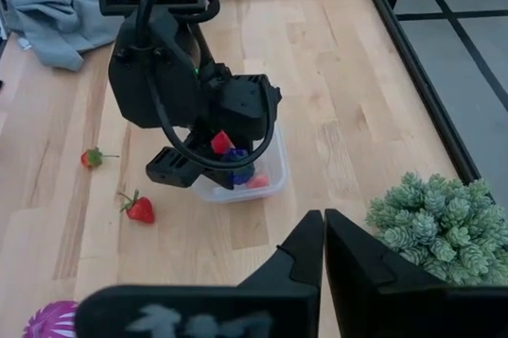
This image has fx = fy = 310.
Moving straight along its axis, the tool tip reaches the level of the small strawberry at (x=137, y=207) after 24.7 cm.
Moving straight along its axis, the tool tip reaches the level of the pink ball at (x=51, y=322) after 13.5 cm.
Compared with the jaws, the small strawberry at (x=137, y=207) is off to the left.
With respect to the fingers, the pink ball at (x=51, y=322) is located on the left.
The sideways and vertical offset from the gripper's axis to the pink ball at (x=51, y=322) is 25.2 cm left and 19.5 cm down.
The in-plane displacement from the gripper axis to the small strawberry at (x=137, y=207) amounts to 20.5 cm left and 12.4 cm down.
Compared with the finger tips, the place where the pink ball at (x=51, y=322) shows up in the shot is lower.
